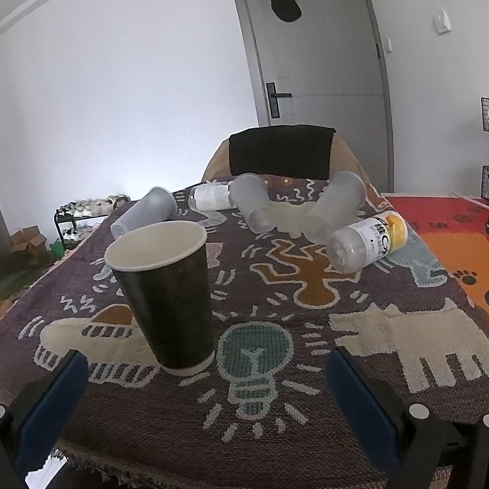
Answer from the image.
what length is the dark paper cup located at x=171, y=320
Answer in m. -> 0.143 m
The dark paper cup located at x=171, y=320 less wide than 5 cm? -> No
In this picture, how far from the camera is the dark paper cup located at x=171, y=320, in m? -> 0.243 m
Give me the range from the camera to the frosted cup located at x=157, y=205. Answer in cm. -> 67.2 cm
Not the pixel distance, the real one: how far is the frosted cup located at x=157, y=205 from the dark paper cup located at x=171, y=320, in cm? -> 47.2 cm
